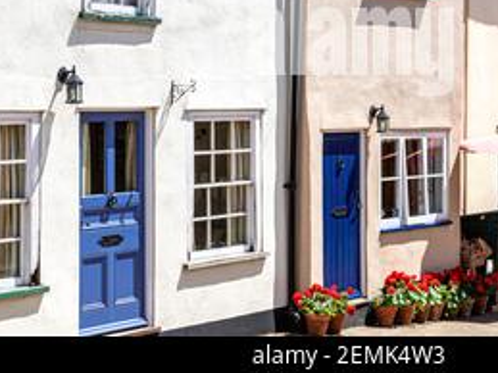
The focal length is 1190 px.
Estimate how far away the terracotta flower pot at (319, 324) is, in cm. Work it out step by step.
Opposite edges: (304, 319), (331, 319)
Real span ~ 31.8 cm
Span in the image = 331 - 304 = 27 px
Depth = focal length * real span / span in the image = 1190 * 31.8 / 27 = 1401.6 cm
